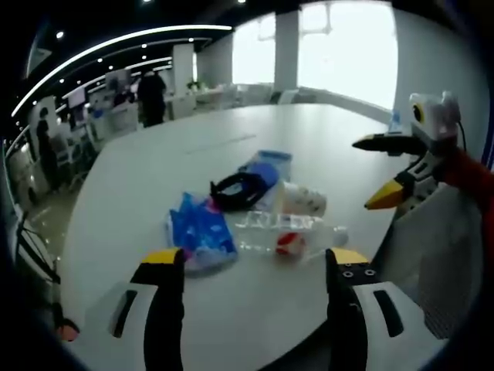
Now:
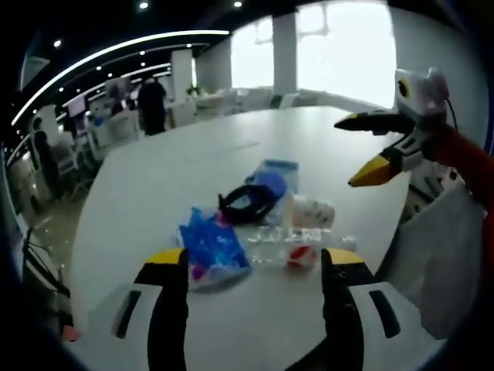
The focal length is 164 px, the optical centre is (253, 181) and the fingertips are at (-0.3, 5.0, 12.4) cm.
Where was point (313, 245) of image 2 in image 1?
[303, 232]
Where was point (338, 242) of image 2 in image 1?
[329, 231]
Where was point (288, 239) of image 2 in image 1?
[276, 225]
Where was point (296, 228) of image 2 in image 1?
[285, 214]
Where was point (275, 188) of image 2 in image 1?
[267, 177]
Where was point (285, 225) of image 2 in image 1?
[274, 211]
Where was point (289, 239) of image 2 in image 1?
[277, 226]
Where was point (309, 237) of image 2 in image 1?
[298, 225]
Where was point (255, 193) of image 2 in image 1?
[247, 181]
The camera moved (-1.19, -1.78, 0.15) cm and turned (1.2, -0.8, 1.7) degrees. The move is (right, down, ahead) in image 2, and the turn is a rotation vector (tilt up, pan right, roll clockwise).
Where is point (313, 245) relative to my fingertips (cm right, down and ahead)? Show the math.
In image 1: (303, 232)
Lens distortion: too large to triangulate
Depth ≈ 20.6 cm
Right of the camera ≈ 8.4 cm
Down from the camera ≈ 8.9 cm
Offset = (right, down, depth) - fingertips = (8.4, 8.9, 20.6) - (-0.3, 5.0, 12.4) = (8.7, 3.9, 8.2) cm
Between the fingers? no
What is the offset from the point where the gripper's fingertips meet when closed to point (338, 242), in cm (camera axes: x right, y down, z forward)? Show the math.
In image 1: (329, 231)
Lens distortion: too large to triangulate
Depth ≈ 21.9 cm
Right of the camera ≈ 13.3 cm
Down from the camera ≈ 9.4 cm
Offset = (right, down, depth) - fingertips = (13.3, 9.4, 21.9) - (-0.3, 5.0, 12.4) = (13.6, 4.4, 9.5) cm
Between the fingers? no
